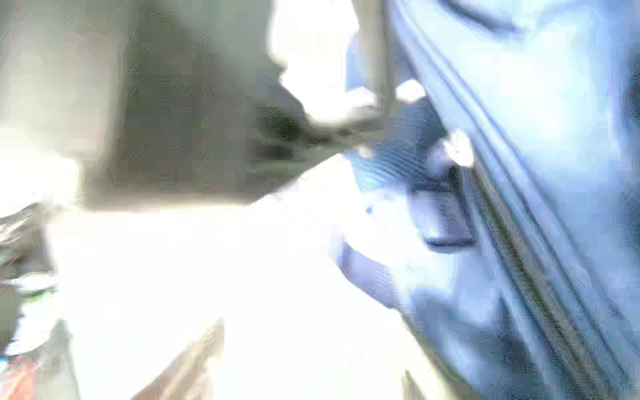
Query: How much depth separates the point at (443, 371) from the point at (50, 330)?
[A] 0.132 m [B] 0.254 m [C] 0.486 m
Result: [A] 0.132 m
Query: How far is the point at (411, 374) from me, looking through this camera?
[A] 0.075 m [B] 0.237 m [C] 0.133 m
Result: [A] 0.075 m
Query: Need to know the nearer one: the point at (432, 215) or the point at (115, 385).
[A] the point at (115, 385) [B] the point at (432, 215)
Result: [B] the point at (432, 215)
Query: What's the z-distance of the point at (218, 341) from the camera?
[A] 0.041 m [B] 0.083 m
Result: [B] 0.083 m
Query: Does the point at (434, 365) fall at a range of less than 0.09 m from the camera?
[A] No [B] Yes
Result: [B] Yes
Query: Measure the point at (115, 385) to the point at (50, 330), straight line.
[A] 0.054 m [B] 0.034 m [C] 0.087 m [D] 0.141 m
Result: [C] 0.087 m
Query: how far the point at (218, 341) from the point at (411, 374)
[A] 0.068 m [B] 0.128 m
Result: [A] 0.068 m
